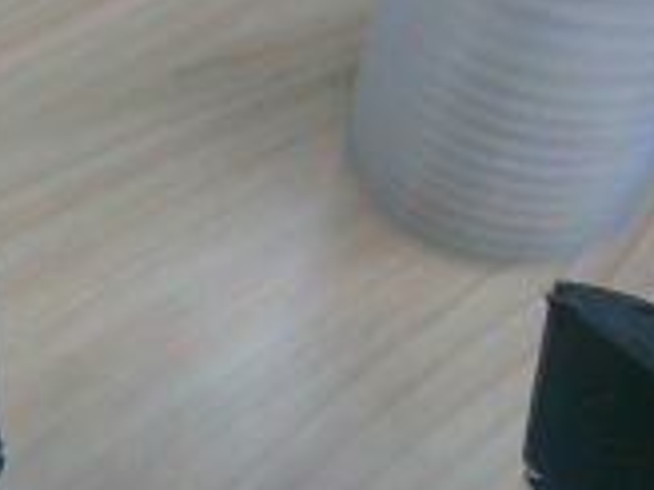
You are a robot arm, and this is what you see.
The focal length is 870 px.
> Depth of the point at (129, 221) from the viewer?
Looks like 19.9 cm.
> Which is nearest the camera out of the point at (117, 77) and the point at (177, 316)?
The point at (177, 316), it seems.
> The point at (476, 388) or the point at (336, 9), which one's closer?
The point at (476, 388) is the nearer one.
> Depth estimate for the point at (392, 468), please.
Depth: 16.7 cm.
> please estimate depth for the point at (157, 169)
I'd say 21.1 cm.
